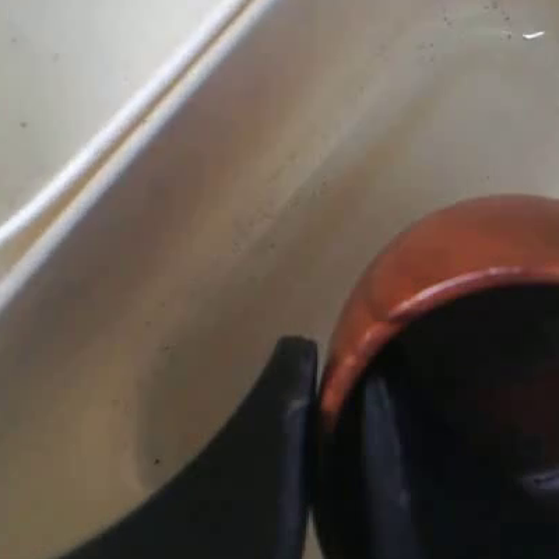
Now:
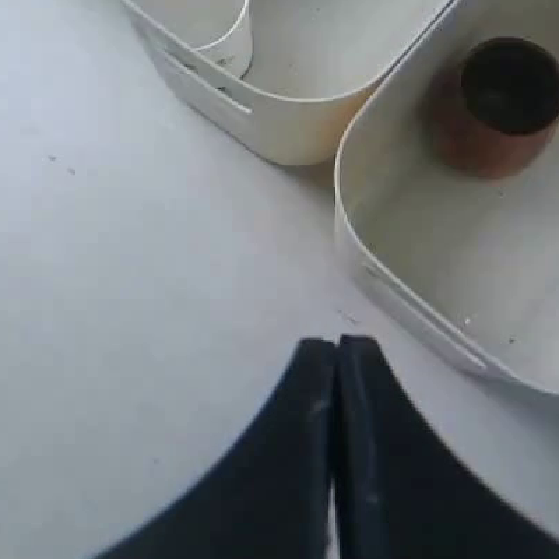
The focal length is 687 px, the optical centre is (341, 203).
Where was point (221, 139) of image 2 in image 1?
out of view
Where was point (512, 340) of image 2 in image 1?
out of view
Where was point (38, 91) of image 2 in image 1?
out of view
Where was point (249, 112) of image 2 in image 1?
out of view
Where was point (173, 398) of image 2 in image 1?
out of view
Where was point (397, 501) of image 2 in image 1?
on the gripper
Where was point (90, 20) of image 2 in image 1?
out of view
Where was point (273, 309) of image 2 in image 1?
out of view
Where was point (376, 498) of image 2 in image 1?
on the gripper
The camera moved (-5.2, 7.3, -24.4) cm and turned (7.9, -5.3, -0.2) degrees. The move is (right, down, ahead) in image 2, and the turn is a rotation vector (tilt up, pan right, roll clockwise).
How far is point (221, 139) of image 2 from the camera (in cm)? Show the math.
Same point in image 1: out of view, so can't triangulate
Depth ≈ 46.9 cm
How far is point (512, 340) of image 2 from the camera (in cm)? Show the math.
Same point in image 1: out of view, so can't triangulate
Depth ≈ 44.0 cm
